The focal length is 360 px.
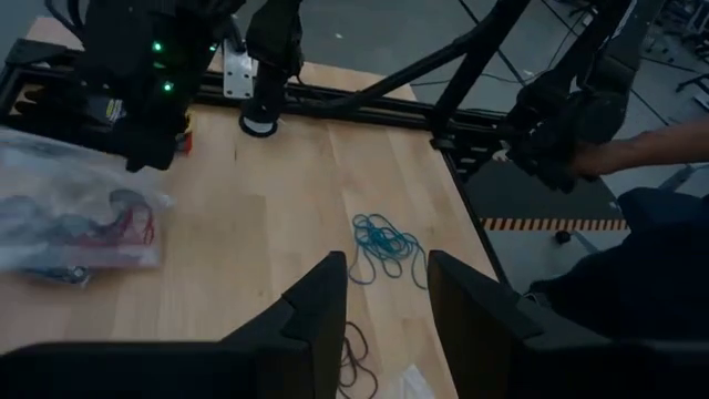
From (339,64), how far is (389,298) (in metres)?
1.939

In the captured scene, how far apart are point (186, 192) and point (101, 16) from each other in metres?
0.257

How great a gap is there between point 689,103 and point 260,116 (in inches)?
195.27

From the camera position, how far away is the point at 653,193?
137.2 cm

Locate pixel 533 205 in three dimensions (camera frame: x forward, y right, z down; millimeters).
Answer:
(1869, 925, 15)

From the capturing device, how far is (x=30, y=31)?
0.591 metres

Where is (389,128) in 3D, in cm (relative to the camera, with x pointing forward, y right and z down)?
(75.8, 6.9, -15.8)

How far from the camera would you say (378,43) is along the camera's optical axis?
2512mm

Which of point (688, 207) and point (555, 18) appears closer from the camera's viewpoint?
point (688, 207)

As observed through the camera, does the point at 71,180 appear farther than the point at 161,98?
Yes

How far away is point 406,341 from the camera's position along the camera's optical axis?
48.2 cm

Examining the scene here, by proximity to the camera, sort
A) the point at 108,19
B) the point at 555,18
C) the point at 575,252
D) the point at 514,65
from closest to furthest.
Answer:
1. the point at 108,19
2. the point at 575,252
3. the point at 514,65
4. the point at 555,18

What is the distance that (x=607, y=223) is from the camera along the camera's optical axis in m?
1.998

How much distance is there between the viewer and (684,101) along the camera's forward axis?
3.778 m

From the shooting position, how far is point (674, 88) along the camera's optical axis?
3947mm

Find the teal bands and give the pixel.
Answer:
(386, 244)

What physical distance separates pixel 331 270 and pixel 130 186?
488 mm

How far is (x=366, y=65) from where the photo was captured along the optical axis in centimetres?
228.7
